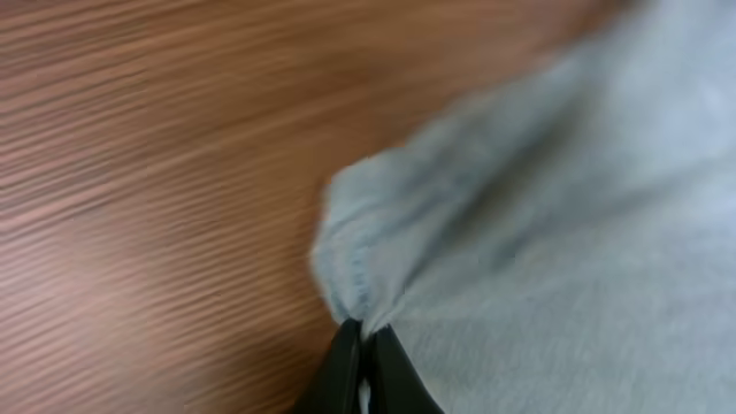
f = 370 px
Is the spot at pixel <675, 339> or the spot at pixel <153, 71> the nearer one?
=> the spot at pixel <153, 71>
Work out how far the spot at pixel <155, 130> is from the camera's viewpoint. [centimeters]
=> 9.2 cm
How far is the spot at pixel <447, 102> from me, looking through this camera? [centimeters]
=> 10.9 cm
Please report the distance between the lens and the spot at pixel <133, 190>. [centimeters]
=> 9.1 cm
How far from the camera would you say the spot at pixel <370, 128> is? [centimeters]
=> 10.4 cm
